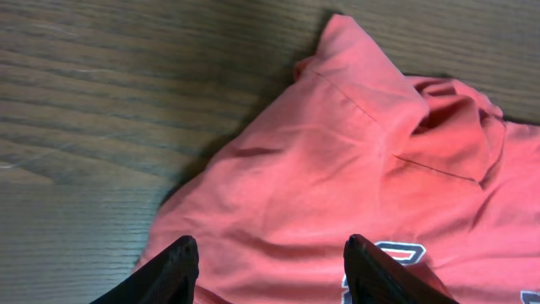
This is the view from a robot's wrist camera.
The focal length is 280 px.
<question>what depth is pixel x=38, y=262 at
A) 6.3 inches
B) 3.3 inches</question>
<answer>A</answer>
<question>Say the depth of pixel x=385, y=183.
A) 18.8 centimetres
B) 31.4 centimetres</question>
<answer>A</answer>
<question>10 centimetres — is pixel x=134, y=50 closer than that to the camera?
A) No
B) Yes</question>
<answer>A</answer>
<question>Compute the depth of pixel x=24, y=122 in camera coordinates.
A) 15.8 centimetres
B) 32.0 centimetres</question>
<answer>A</answer>
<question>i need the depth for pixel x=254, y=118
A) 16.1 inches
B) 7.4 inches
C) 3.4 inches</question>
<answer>B</answer>
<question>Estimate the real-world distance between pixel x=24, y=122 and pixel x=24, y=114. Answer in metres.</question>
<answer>0.005 metres.</answer>
